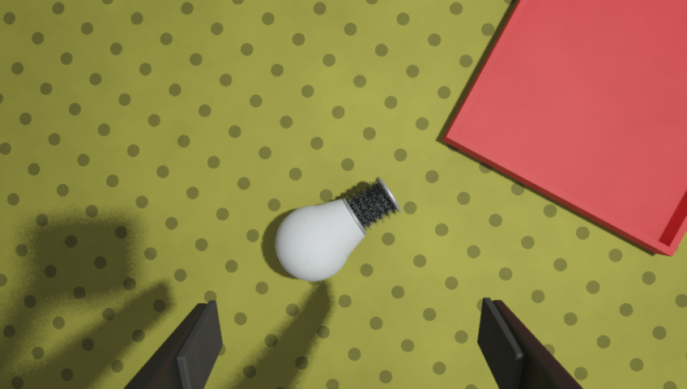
[request] Depth check: which is nearer the camera, the bulb at 330,232 or the tray at 589,112?
(A) the tray
(B) the bulb
[reply] B
[request] Determine the distance from the bulb at 330,232 to the tray at 589,112.
(A) 63 millimeters
(B) 181 millimeters
(C) 107 millimeters
(D) 37 millimeters
[reply] B
[request] depth from camera for the spot at 386,365
(A) 239 millimeters
(B) 115 millimeters
(C) 497 millimeters
[reply] A
[request] How much distance separates the camera from the spot at 518,149?
(A) 235 millimeters
(B) 101 millimeters
(C) 154 millimeters
[reply] A
[request] Give the depth of the spot at 404,184 relative to the camera.
(A) 387 millimeters
(B) 240 millimeters
(C) 149 millimeters
(D) 623 millimeters
[reply] B
[request] The spot at 626,36 is how far from the camera?
(A) 146 millimeters
(B) 233 millimeters
[reply] B
[request] the depth at the spot at 71,354?
(A) 248 millimeters
(B) 155 millimeters
[reply] A
[request] how far between the spot at 404,184 and the spot at 407,87
(A) 288 millimeters
(B) 63 millimeters
(C) 135 millimeters
(D) 617 millimeters
[reply] B
